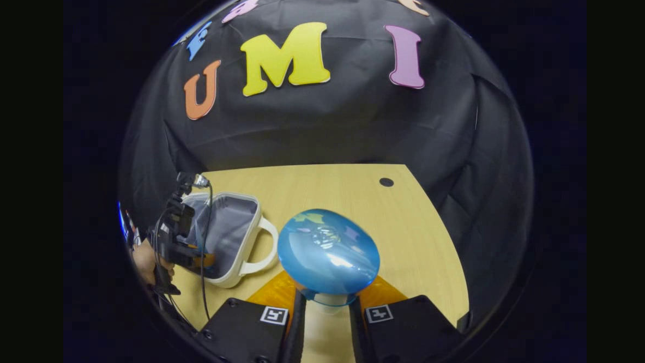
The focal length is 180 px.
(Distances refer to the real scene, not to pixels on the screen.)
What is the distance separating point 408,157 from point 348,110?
372mm

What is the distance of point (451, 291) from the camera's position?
0.262 meters

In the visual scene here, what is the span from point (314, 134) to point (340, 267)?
678mm

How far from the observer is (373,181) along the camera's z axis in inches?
25.75

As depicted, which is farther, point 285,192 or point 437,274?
point 285,192

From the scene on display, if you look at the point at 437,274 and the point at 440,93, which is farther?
the point at 440,93

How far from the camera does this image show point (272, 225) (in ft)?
1.440

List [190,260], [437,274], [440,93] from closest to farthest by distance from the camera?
[190,260], [437,274], [440,93]

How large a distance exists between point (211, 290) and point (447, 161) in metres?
1.139

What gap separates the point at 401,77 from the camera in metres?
0.523

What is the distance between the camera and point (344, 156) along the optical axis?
2.500 feet

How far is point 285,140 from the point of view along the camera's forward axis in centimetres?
71.3

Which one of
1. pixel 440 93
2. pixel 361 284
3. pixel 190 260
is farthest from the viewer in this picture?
pixel 440 93

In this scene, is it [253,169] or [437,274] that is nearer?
[437,274]

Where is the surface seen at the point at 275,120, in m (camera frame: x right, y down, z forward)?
(-0.181, -0.278, 0.659)

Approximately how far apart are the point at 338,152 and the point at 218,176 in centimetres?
54.6

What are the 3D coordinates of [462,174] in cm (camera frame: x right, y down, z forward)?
(82.4, -7.9, 82.5)

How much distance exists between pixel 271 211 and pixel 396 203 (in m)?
0.400

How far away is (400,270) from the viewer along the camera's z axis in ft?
1.112

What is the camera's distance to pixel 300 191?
0.606 meters

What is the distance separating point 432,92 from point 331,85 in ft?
1.377

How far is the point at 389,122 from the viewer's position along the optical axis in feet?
2.162

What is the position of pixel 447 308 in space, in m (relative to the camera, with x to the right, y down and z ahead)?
(0.291, 0.310, 0.223)
